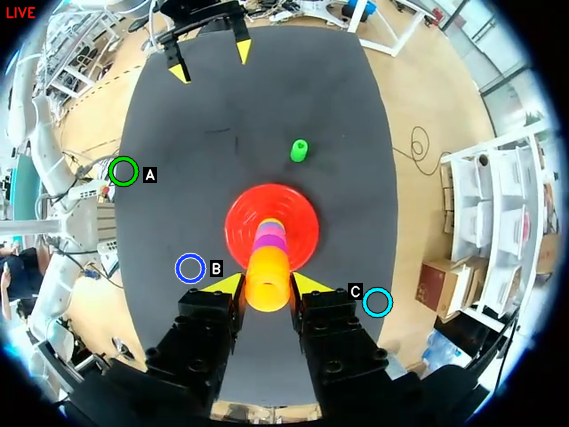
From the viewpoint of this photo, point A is 37.1 centimetres away.
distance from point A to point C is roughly 69.9 centimetres
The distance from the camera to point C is 33.6 centimetres.
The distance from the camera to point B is 35.9 centimetres.
